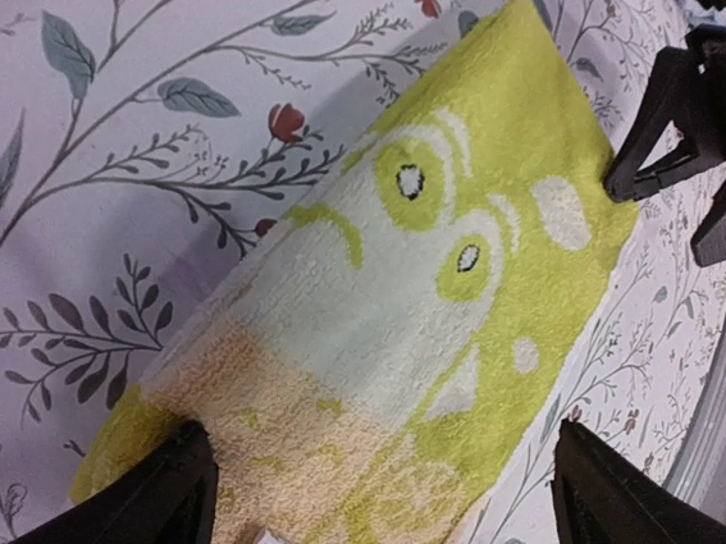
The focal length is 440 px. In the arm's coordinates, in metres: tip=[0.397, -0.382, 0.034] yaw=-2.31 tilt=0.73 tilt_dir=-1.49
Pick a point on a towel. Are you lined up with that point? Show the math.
Towel: at (368, 368)
Where the gripper would land, going straight down: (345, 424)
Error right in the image: about 0.008 m
Error up in the image: about 0.015 m
Image right, in the arm's axes = (cos(yaw), sin(yaw)) = (cos(-2.31), sin(-2.31)) = (-0.674, -0.739)
Image up, in the arm's axes = (-sin(yaw), cos(yaw)) = (0.739, -0.674)
Move = error right * image right + error up * image up = 0.008 * (-0.674, -0.739) + 0.015 * (0.739, -0.674) = (0.006, -0.016) m
Goal = tip + move = (0.397, -0.382) + (0.006, -0.016) = (0.403, -0.398) m
Length of the move = sqrt(0.006^2 + (-0.016)^2) = 0.017 m
Lined up (within 0.02 m)? 0.017 < 0.02, so yes
